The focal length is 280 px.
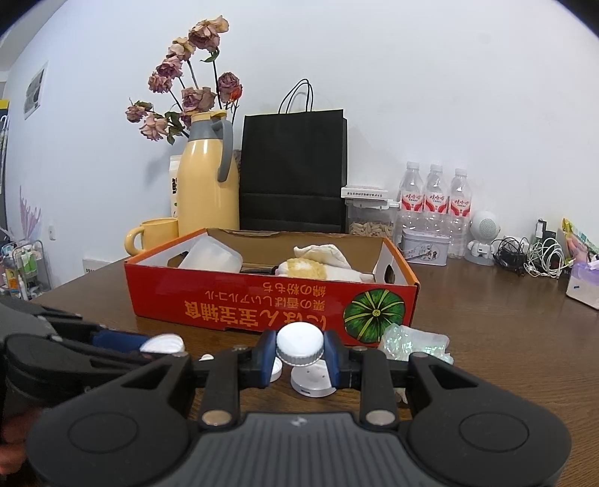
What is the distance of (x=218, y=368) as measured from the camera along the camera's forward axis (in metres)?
0.08

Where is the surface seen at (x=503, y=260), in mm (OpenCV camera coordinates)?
(520, -25, 571)

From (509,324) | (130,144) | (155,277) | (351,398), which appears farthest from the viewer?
(130,144)

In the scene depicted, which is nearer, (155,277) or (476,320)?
(155,277)

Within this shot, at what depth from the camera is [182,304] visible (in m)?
0.29

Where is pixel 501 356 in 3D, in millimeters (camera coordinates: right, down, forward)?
(225, 96, 240)

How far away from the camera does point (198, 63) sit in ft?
2.21

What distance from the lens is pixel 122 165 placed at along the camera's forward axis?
33.95 inches

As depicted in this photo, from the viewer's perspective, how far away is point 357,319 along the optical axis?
10.21 inches

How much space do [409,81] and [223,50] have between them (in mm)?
565

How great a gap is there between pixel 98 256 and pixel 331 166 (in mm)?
1113

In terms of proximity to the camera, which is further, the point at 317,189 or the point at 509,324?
the point at 317,189

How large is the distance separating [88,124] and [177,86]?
572mm

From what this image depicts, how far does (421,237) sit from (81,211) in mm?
1389

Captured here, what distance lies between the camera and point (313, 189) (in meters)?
0.61

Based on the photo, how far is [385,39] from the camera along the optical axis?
0.53 metres

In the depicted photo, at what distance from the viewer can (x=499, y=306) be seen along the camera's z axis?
14.08 inches

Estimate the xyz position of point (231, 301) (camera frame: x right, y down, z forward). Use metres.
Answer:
(-0.069, 0.031, 0.273)

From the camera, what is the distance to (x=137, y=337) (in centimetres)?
18.8

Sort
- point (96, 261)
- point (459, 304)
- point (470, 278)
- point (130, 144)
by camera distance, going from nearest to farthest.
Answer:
1. point (459, 304)
2. point (470, 278)
3. point (130, 144)
4. point (96, 261)

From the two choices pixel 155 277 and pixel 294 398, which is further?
pixel 155 277

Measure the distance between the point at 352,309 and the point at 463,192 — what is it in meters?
0.53

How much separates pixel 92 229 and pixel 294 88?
105.2cm
